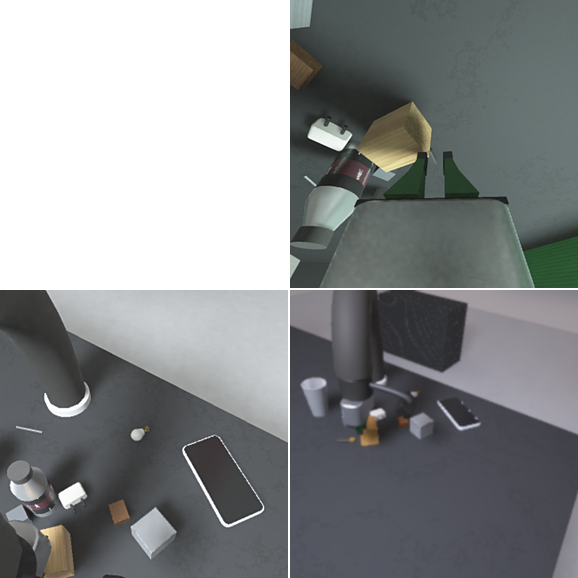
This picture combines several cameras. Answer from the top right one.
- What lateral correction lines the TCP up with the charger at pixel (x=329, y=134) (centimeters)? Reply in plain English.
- That's 13.2 centimetres left.
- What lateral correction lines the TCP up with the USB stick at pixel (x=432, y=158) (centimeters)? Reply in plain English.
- That's 1.0 centimetres left.
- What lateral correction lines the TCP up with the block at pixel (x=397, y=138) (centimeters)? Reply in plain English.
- That's 3.6 centimetres left.
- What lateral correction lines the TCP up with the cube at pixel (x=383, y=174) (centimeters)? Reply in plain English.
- That's 8.5 centimetres left.
